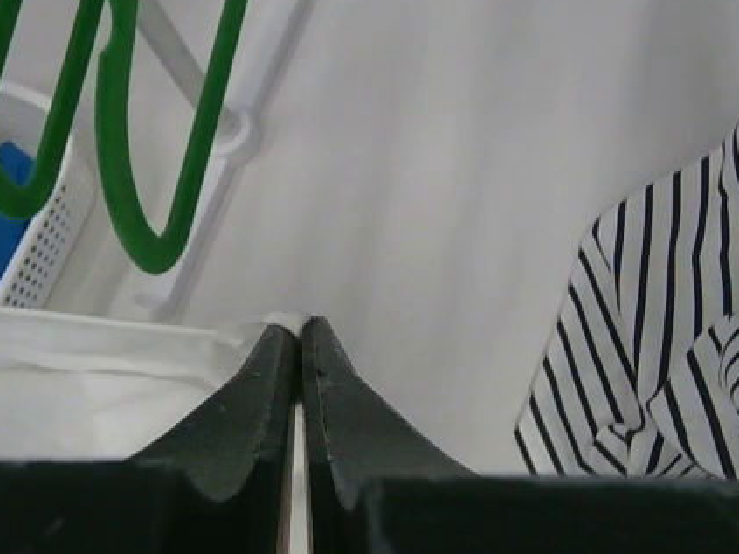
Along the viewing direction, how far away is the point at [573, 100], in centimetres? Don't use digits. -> fifty-nine centimetres
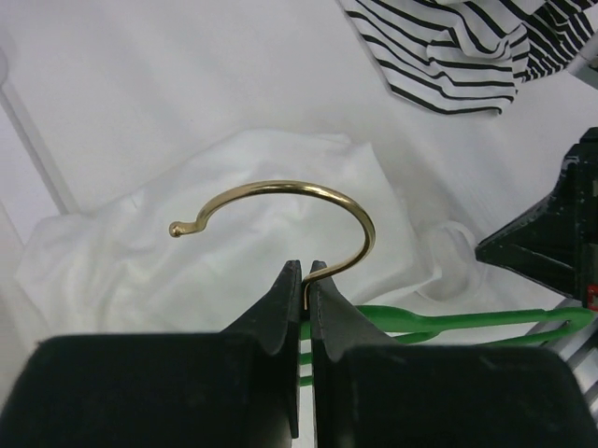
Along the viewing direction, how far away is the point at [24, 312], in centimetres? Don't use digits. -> twenty-five centimetres
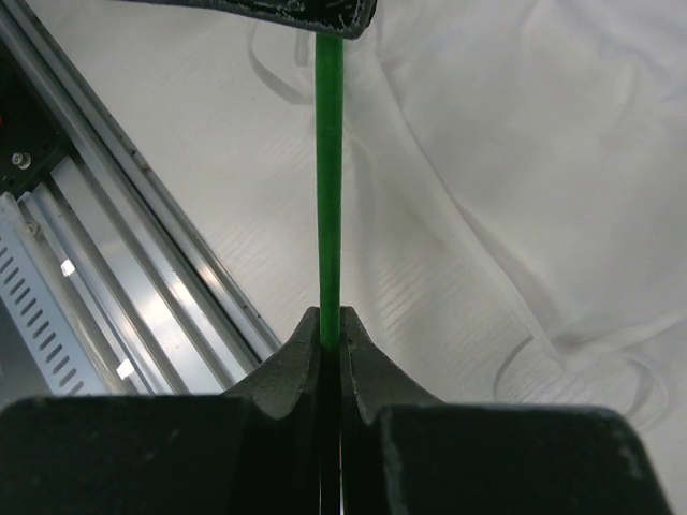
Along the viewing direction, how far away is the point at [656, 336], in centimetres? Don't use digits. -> twenty centimetres
